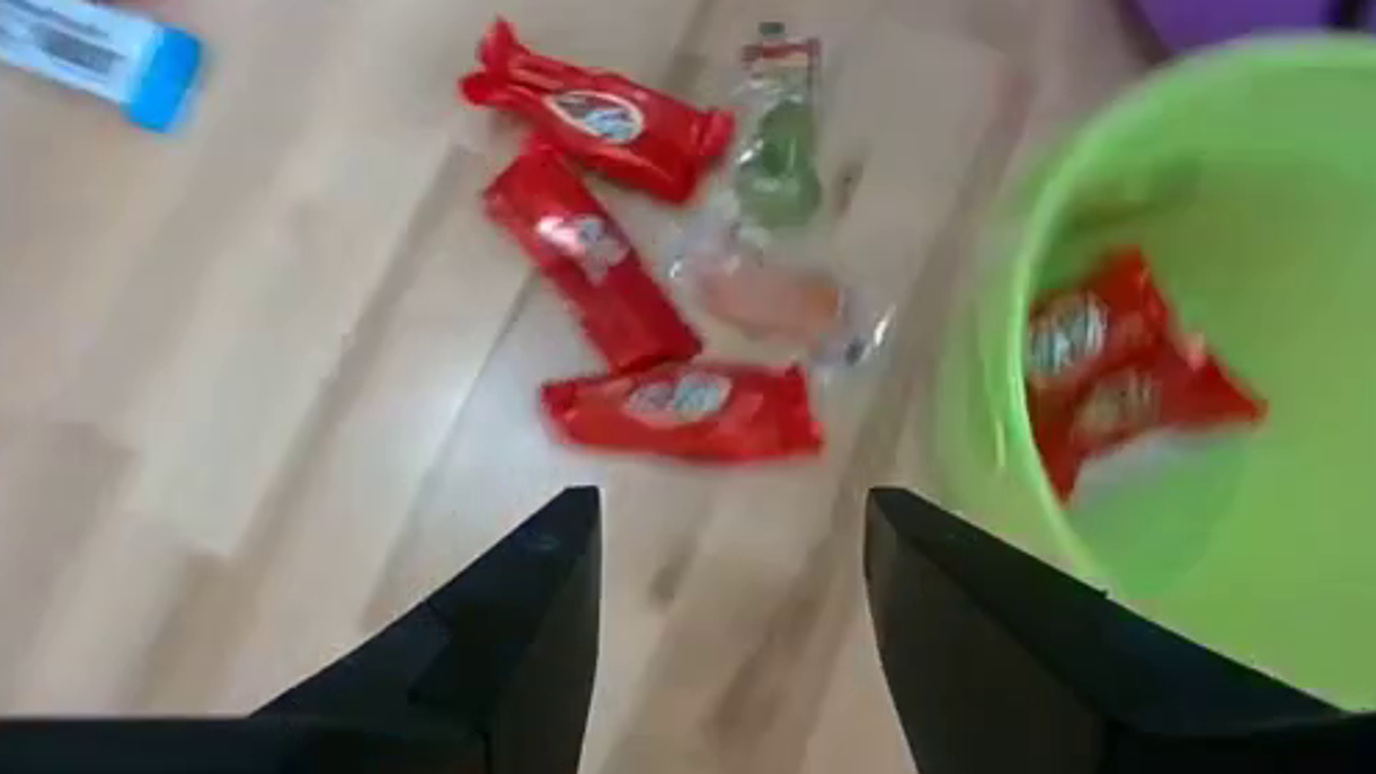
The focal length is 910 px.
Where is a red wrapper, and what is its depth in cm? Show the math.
Position in the image: (628, 129)
Edges: (484, 70), (710, 162)
Size in the image = √((710 - 484)² + (162 - 70)²) = 244 px
Real size ≈ 7.8 cm
Depth = focal length · real size / size in the image = 910 · 7.8 / 244 = 29.1 cm
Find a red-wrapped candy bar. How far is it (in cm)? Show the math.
Position in the image: (1127, 378)
Edges: (1090, 278), (1152, 430)
Size in the image = √((1152 - 1090)² + (430 - 278)²) = 164 px
Real size ≈ 5.1 cm
Depth = focal length · real size / size in the image = 910 · 5.1 / 164 = 28.3 cm
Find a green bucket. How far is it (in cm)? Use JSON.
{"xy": [1324, 176], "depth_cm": 22.8}
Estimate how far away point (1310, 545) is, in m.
0.252
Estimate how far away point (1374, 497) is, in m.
0.245
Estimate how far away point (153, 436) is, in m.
0.288
